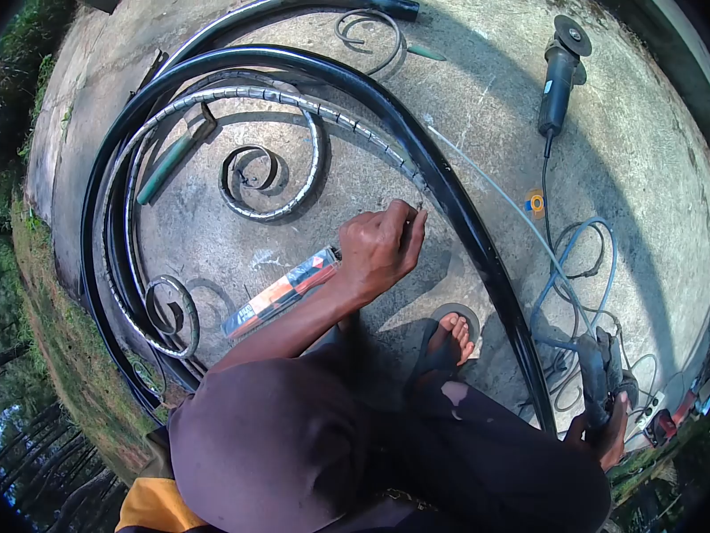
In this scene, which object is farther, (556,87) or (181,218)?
(181,218)

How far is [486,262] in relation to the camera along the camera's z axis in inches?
14.29

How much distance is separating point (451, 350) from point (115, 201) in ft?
2.739

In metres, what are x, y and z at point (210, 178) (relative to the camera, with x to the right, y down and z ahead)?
(-0.292, -0.178, 0.477)

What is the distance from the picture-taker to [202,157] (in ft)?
1.527

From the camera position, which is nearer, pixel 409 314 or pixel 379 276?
pixel 379 276

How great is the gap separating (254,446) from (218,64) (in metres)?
0.524

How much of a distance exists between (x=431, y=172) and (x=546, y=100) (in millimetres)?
316

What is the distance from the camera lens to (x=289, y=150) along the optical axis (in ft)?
1.476

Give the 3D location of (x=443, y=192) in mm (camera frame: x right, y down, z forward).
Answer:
(123, -102, 354)

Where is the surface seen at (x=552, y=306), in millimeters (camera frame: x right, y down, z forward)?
(433, 89, 480)

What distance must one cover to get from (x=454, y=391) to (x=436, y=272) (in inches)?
8.36

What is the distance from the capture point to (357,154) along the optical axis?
44.2 cm

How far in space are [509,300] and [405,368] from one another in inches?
10.46

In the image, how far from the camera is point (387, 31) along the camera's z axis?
1.223 feet

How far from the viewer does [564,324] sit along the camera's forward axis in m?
0.489

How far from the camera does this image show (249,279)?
0.517 m

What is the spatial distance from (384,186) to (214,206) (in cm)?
33.7

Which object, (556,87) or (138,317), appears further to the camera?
(138,317)

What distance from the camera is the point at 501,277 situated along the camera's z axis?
36.7 centimetres

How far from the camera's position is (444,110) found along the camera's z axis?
407 mm

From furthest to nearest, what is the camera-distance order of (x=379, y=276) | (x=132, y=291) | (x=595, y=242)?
(x=132, y=291)
(x=595, y=242)
(x=379, y=276)

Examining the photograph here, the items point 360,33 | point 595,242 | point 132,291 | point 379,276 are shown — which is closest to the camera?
point 379,276
